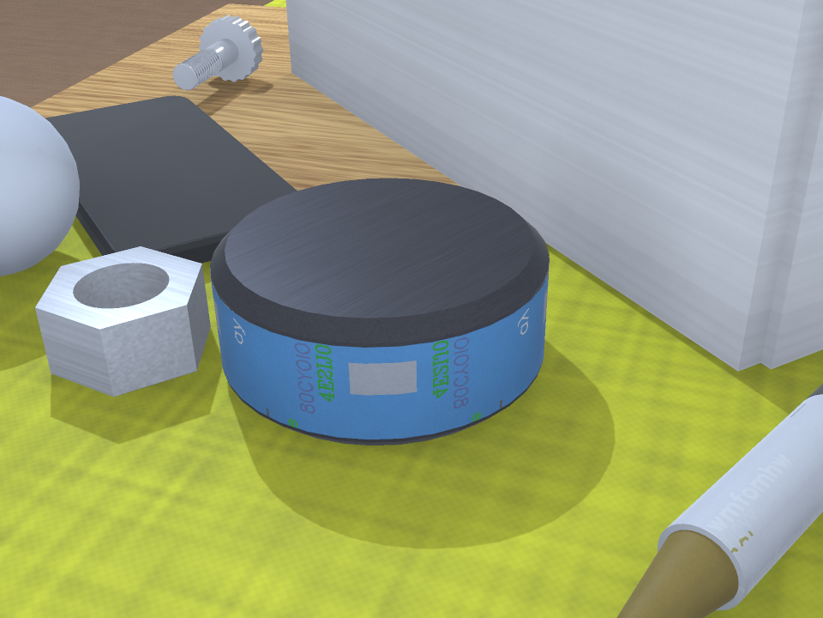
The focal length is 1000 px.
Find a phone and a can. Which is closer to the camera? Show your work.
Phone: at (163, 177), depth ≈ 35.0 cm
Can: at (381, 309), depth ≈ 22.1 cm
Compare the depths: 22.1 < 35.0
Answer: can
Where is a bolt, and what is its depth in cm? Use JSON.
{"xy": [221, 53], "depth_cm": 44.6}
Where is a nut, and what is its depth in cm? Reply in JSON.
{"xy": [129, 333], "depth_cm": 24.8}
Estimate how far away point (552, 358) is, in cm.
26.6
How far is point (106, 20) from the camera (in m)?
3.07
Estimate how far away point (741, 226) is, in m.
0.24
